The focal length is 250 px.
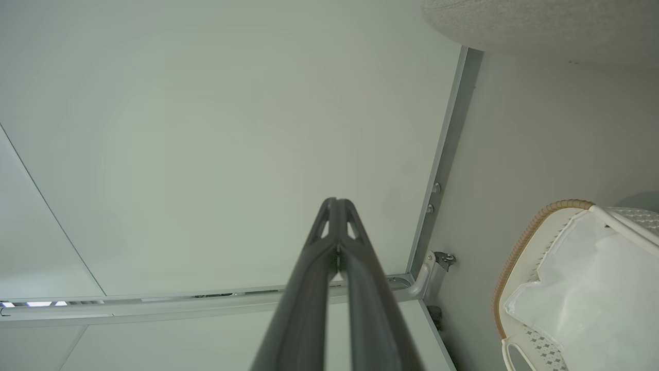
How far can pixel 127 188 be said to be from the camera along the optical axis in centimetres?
70.8

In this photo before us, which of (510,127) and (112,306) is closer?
(510,127)

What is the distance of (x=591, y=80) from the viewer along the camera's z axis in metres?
0.401

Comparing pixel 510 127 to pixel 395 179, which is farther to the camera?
pixel 395 179

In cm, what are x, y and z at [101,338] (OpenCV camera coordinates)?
(-74.8, 50.5, 78.7)

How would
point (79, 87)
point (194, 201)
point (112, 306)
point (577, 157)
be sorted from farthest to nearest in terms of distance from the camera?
1. point (112, 306)
2. point (194, 201)
3. point (79, 87)
4. point (577, 157)

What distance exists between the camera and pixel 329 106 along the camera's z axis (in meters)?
0.669

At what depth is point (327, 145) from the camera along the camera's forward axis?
72.1 cm

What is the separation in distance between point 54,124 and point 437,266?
122.2 cm

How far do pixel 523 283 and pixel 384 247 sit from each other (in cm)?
53.9

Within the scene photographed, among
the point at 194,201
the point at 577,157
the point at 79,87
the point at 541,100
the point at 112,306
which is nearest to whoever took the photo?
the point at 577,157

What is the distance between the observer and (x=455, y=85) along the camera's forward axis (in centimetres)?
67.4

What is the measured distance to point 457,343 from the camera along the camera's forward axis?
0.813 metres

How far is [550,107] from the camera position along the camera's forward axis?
0.480 metres

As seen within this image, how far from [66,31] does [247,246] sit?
0.715 metres

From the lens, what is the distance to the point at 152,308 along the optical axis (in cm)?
88.2

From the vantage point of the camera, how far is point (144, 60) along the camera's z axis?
1.857 ft

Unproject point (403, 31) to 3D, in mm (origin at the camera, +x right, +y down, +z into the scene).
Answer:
(178, -367, 599)

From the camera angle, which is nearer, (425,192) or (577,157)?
(577,157)

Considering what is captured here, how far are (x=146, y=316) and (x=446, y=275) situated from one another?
3.440ft

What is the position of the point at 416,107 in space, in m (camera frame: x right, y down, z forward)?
(0.241, -0.211, 0.694)

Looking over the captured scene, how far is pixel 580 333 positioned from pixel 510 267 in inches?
5.46

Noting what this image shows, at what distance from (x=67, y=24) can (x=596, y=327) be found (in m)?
1.134
